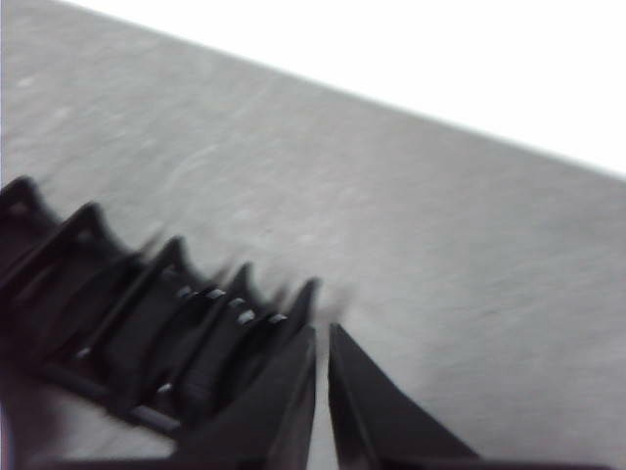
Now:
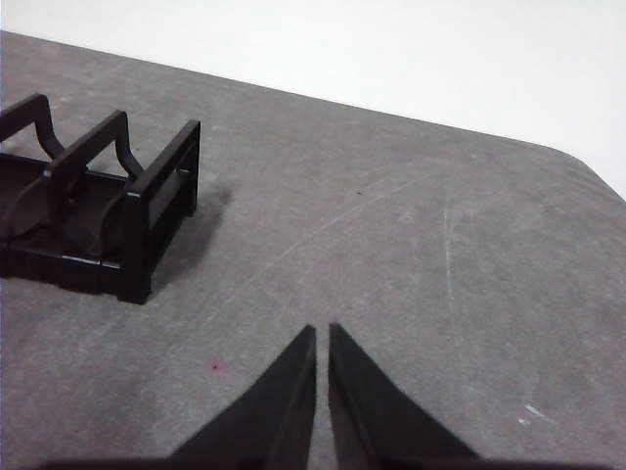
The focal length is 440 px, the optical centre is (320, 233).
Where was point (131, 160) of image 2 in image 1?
[252, 296]
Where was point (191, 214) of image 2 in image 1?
hidden
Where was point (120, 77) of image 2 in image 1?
[265, 108]
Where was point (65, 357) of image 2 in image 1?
out of view
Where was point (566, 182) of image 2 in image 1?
out of view
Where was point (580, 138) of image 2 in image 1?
out of view
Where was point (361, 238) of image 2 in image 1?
[475, 397]
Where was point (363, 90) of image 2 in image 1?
[530, 130]
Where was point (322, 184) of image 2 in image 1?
[447, 295]
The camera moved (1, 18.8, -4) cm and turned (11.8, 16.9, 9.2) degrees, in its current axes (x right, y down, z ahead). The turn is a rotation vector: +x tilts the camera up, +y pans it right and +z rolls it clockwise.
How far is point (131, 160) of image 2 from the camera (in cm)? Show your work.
Match in image 1: (252, 296)
Lens distortion: small
Corrected for the turn = (252, 296) rotated by (-11.8, -16.9, -9.2) degrees = (121, 428)
Parallax in y = 428 - 160 = 268 px
Pixels from centre = 428 - 233 = 195 px
Depth = (focal length · move down - pixels from centre · move ahead) / parallax = (440 · 18.8 - 195 · (-4)) / 268 = (8272 - (-780)) / 268 = 9052 / 268 = 33.8 cm
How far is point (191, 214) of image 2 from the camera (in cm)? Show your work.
Match in image 1: hidden, so can't triangulate
Estimated depth ≈ 36.2 cm
